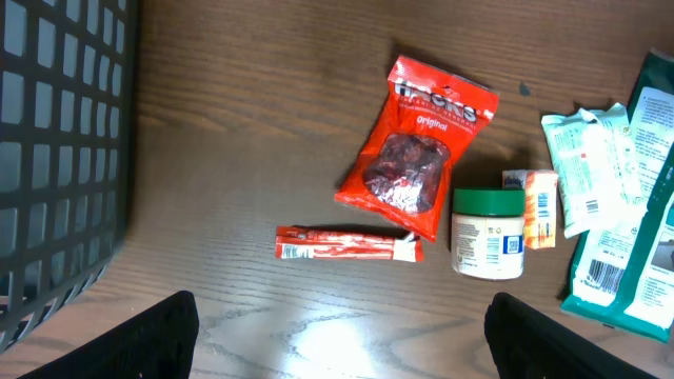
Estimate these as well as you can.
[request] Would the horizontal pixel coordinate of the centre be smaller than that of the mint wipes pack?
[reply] yes
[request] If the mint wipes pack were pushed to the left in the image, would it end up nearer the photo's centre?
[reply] yes
